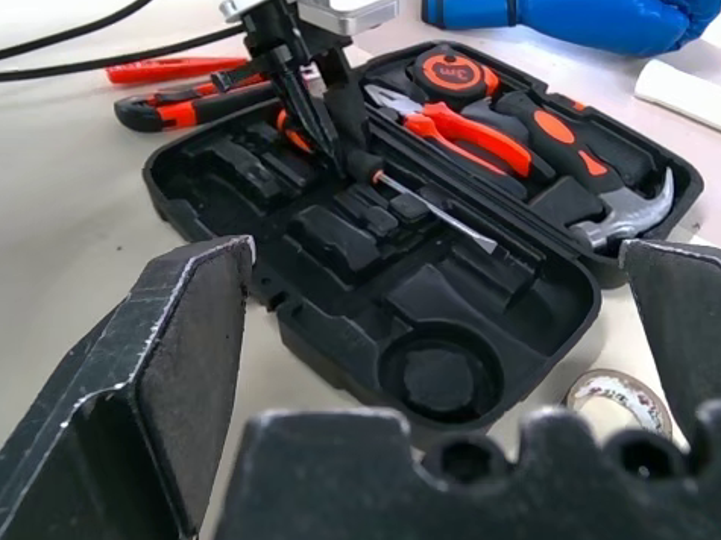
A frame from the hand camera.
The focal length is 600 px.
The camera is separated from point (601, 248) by 331 millimetres.
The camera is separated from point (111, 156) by 385 millimetres.
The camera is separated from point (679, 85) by 458 millimetres.
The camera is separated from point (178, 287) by 72 millimetres.
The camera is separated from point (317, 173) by 365 millimetres.
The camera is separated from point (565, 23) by 498 millimetres.
